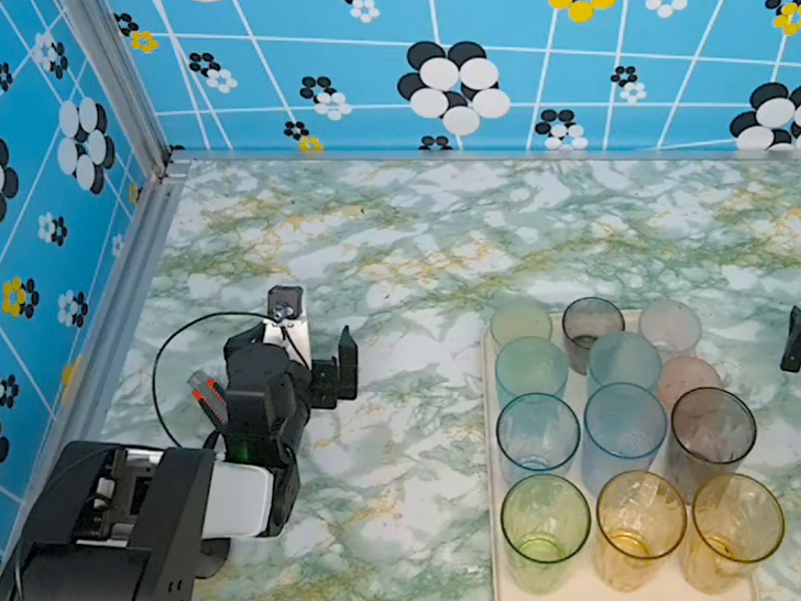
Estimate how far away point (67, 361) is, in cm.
104.9
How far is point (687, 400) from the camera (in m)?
0.820
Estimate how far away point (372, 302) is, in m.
1.070
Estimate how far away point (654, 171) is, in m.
1.220
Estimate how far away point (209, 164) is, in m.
1.228
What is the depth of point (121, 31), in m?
1.099
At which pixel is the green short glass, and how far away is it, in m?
(541, 533), 0.857 m
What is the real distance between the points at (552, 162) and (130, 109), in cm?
63.0
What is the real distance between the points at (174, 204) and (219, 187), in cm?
6.9
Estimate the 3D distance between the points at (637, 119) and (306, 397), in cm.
66.0
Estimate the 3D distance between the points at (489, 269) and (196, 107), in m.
0.509
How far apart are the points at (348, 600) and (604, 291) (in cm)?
48.6
